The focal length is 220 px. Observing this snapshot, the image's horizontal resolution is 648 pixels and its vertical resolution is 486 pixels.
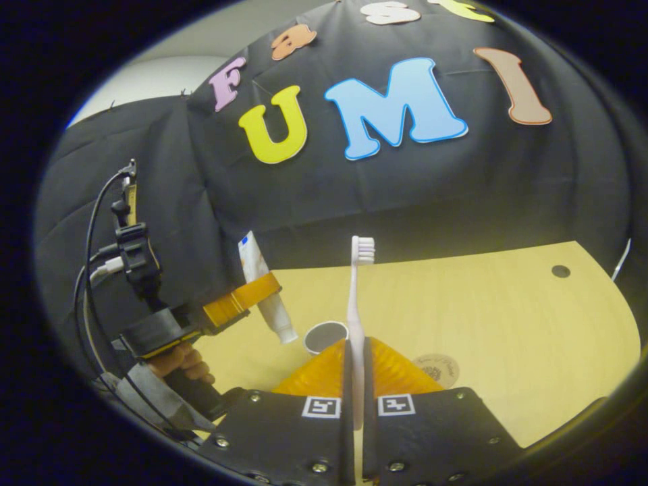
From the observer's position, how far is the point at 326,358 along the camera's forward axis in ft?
0.36

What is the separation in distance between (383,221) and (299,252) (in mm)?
387

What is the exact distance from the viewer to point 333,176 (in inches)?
26.10

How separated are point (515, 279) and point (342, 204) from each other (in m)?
0.57

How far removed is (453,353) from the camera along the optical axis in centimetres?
28.3

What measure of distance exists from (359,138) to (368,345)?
617 mm

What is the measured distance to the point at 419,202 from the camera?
0.56 meters

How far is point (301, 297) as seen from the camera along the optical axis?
0.68 m

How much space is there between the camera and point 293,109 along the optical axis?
0.62m

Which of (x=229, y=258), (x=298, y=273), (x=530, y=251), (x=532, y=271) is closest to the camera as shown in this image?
(x=532, y=271)

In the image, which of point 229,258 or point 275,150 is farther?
point 229,258

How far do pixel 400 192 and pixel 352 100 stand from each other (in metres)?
0.36

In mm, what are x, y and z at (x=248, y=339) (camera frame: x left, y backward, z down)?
(222, -524, 300)

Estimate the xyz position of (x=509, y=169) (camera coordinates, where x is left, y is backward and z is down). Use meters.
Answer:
(-0.460, -0.370, -0.223)

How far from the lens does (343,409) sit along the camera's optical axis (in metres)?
0.06

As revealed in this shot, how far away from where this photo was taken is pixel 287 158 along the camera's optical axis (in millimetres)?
720

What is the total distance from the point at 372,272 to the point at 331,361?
1.932ft

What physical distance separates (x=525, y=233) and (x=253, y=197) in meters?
1.01

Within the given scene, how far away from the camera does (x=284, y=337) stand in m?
0.29

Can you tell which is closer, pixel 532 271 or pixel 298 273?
pixel 532 271

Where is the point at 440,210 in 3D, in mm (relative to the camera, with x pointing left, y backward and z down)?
(-321, -535, -105)

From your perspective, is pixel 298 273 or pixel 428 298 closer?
pixel 428 298

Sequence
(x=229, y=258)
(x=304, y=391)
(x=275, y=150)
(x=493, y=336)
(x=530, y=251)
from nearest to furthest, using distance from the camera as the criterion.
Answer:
(x=304, y=391)
(x=493, y=336)
(x=530, y=251)
(x=275, y=150)
(x=229, y=258)
